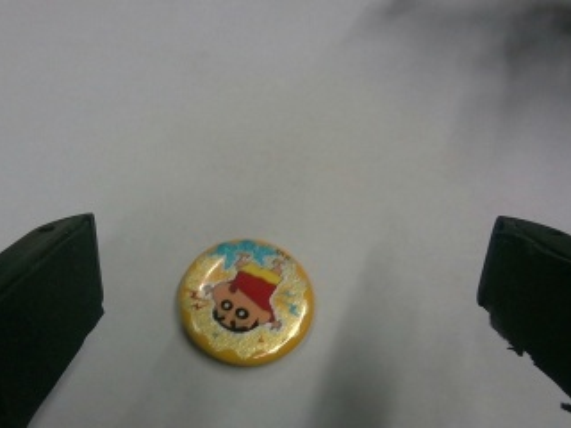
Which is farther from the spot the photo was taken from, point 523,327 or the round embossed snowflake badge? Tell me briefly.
The camera can't see the round embossed snowflake badge from here.
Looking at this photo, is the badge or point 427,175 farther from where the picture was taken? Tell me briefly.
From the camera's viewpoint, the farther of the badge and point 427,175 is point 427,175.
